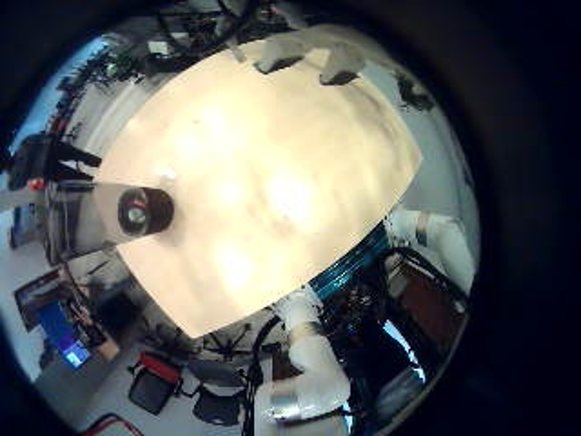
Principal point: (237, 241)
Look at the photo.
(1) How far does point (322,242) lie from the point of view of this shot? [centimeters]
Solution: Roughly 29.5 centimeters
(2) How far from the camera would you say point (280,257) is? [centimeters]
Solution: Roughly 31.8 centimeters
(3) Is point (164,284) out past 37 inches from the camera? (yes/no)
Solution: No
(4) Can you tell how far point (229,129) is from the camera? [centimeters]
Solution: Roughly 26.4 centimeters
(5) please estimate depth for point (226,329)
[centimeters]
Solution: Roughly 133.3 centimeters
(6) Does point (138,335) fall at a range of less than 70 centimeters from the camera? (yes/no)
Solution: No
